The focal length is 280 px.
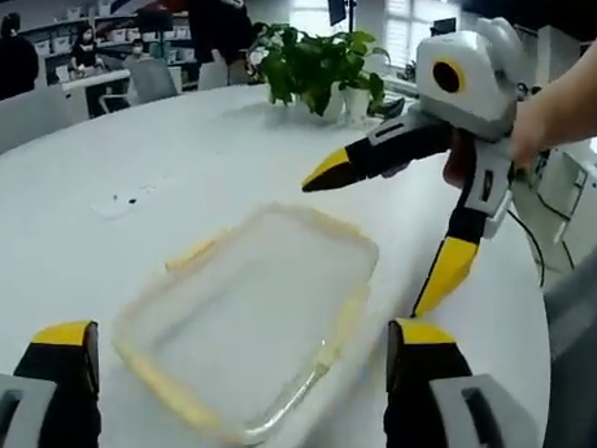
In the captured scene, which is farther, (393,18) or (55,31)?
(393,18)

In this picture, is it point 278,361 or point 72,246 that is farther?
point 72,246

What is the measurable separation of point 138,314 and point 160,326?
2.5cm

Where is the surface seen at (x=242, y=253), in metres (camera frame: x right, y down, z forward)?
(-0.059, 0.032, 0.288)

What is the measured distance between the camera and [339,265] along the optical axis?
293 millimetres

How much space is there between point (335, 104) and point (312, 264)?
0.562m

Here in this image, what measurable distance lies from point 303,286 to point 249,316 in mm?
62

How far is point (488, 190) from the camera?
14.6cm

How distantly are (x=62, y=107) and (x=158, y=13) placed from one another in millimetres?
3902

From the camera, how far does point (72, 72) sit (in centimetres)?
268.5

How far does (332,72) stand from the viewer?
24.01 inches

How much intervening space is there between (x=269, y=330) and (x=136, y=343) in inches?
4.34

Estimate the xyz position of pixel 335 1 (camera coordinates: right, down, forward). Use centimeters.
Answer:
(40.5, -185.9, 178.0)

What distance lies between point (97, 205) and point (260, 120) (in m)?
0.513

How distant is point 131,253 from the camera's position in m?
0.259

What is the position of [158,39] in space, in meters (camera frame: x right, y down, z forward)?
(-2.122, -2.909, 3.221)

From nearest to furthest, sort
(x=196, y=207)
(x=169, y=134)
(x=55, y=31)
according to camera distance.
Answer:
(x=196, y=207) < (x=169, y=134) < (x=55, y=31)

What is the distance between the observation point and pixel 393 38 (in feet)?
14.862

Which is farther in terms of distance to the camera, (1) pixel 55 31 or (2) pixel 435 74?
(1) pixel 55 31

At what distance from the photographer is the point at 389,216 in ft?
1.270

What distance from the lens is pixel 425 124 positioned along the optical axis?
0.658ft

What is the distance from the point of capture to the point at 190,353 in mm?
185

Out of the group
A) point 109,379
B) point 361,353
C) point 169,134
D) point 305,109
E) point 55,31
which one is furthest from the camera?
point 55,31
